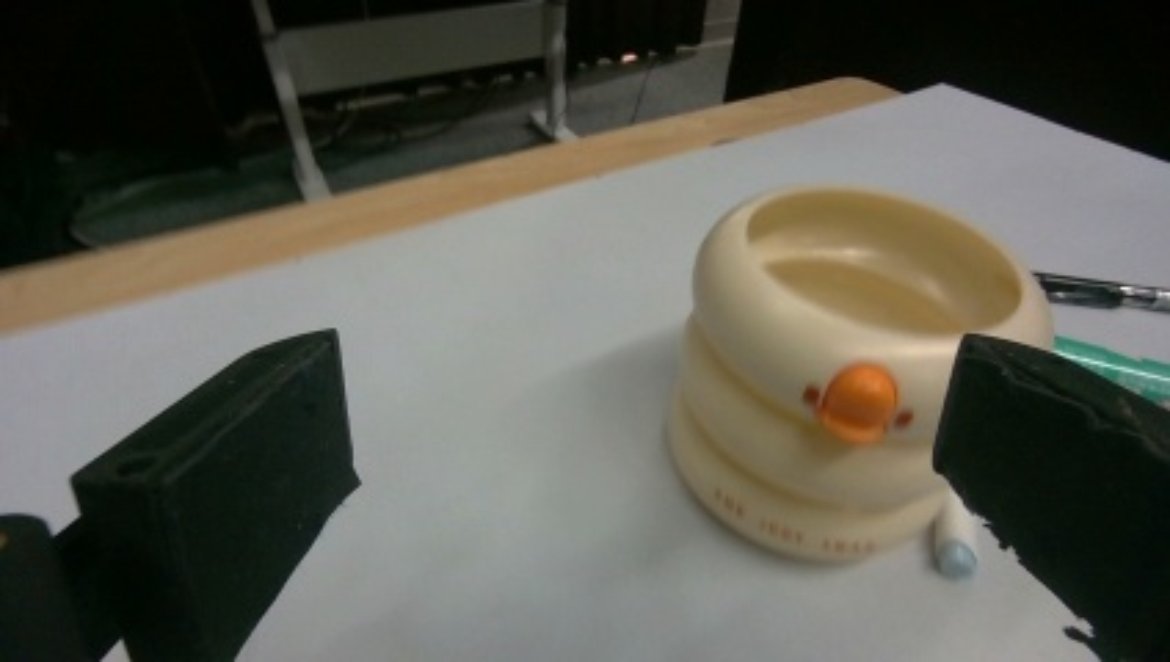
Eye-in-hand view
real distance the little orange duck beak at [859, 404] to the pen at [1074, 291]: 27 centimeters
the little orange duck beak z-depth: 15 centimeters
